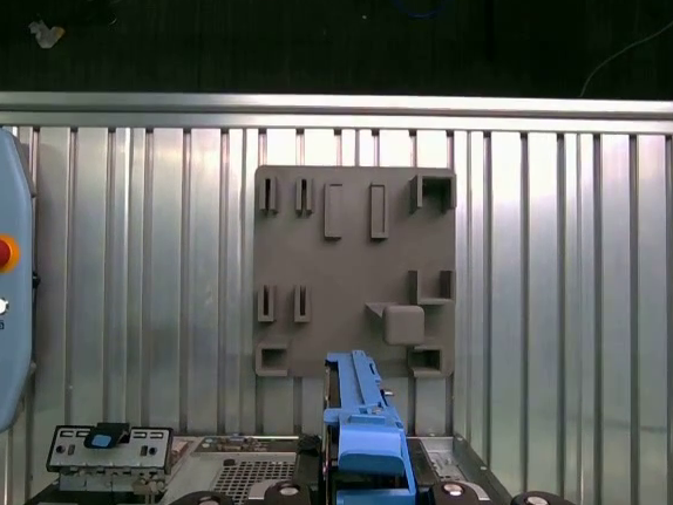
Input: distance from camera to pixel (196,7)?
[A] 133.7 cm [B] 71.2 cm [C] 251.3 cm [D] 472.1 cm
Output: [A] 133.7 cm
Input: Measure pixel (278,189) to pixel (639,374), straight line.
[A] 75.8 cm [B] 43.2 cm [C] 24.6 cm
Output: [B] 43.2 cm
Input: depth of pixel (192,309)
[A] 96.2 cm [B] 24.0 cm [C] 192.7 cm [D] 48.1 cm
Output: [D] 48.1 cm
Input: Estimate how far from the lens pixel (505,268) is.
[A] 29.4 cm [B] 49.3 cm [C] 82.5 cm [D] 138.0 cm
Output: [B] 49.3 cm
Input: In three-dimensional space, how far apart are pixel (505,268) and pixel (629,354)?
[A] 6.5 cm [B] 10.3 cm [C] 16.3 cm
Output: [C] 16.3 cm
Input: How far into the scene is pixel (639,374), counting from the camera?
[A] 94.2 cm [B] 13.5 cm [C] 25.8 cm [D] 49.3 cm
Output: [D] 49.3 cm
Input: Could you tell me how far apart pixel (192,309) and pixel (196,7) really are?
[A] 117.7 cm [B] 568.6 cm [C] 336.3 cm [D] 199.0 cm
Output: [A] 117.7 cm
